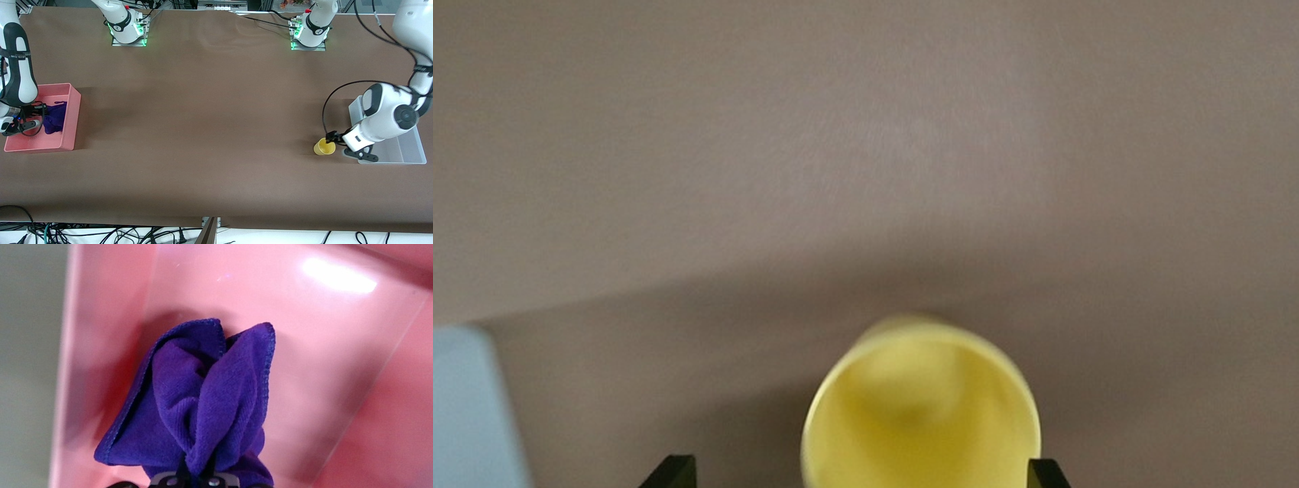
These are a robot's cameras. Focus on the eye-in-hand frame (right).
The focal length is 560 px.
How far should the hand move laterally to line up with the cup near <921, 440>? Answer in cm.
Right by 2.0 cm
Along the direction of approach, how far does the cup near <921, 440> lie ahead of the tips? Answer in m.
0.088 m
